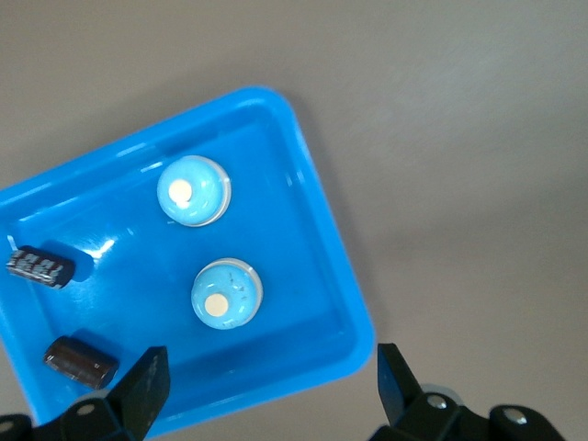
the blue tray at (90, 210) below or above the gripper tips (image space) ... Above
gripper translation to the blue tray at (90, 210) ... Left: 18.9 cm; up: 4.9 cm; forward: 19.1 cm
